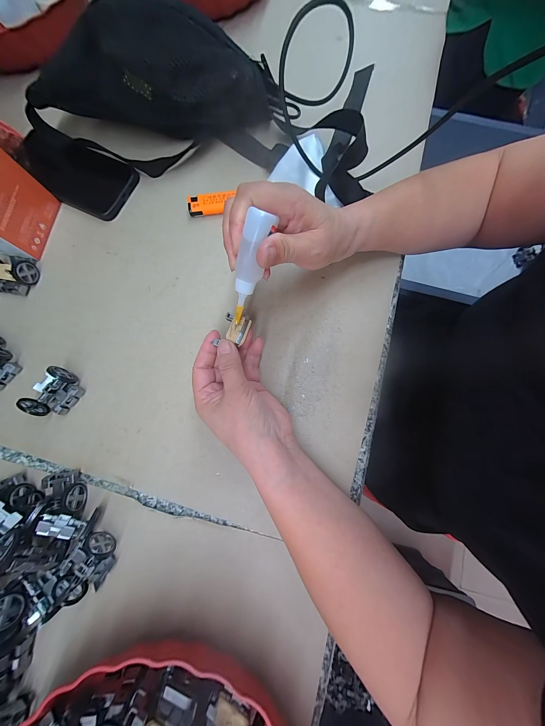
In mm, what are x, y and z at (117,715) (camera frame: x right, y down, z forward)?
(-117, 265, 181)

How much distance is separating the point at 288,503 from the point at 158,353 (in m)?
0.205

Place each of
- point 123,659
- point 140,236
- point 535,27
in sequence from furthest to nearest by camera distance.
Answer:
point 535,27 > point 140,236 > point 123,659

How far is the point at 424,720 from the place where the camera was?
154 mm

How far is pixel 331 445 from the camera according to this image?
251 mm

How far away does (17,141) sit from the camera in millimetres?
321

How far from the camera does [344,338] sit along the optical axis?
27.0 cm

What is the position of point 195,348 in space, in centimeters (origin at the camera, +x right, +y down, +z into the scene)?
(-8.7, -1.7, 27.3)

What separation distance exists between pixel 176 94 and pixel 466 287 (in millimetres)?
631

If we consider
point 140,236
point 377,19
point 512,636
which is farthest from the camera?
point 377,19

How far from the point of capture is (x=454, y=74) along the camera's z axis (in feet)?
1.589

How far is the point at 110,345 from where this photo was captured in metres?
0.277

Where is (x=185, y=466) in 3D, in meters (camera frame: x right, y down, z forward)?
(-0.090, 0.108, 0.250)

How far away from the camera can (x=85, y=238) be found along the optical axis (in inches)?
11.92

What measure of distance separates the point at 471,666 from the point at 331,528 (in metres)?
0.100

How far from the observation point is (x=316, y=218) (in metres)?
0.185

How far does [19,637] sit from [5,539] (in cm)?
9.6

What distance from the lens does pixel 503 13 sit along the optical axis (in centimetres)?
44.8

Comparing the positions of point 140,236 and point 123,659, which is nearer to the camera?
point 123,659

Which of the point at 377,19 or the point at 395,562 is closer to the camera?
the point at 395,562

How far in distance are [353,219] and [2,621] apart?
45.8 cm

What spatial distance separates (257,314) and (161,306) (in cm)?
11.4

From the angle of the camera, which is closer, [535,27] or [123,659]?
[123,659]
